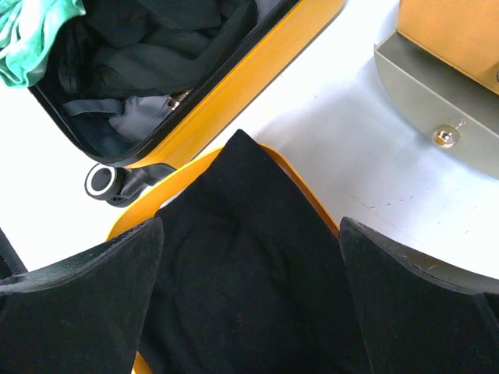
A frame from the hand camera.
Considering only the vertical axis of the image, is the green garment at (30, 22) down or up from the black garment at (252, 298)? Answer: up
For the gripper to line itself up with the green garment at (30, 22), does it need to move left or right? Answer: left
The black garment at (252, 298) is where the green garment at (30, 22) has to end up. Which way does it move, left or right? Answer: right
